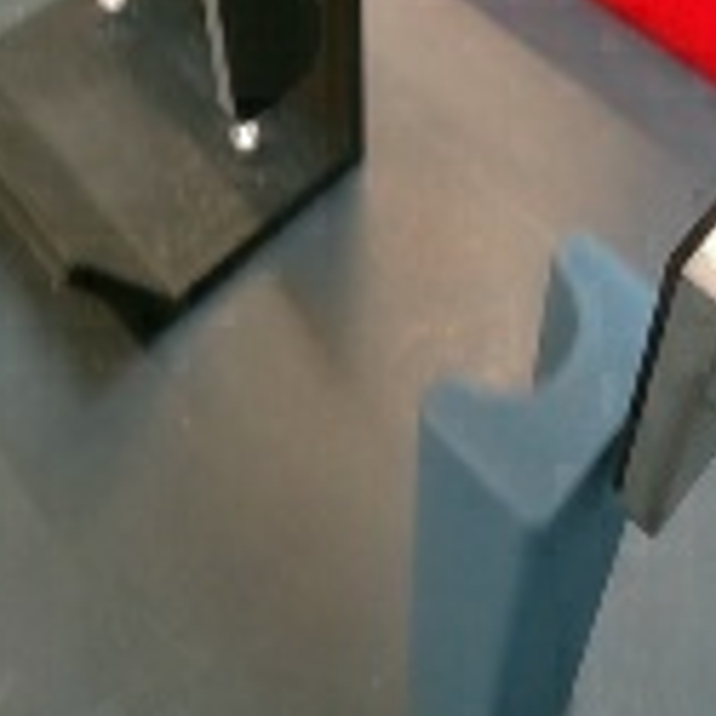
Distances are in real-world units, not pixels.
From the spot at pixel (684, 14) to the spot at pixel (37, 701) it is 266mm.
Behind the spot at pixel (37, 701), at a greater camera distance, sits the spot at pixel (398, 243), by 69mm.
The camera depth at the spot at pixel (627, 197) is 291mm.
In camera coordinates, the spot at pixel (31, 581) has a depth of 229mm.
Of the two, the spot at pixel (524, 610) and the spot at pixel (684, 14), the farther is the spot at pixel (684, 14).
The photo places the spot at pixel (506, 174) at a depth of 297mm.
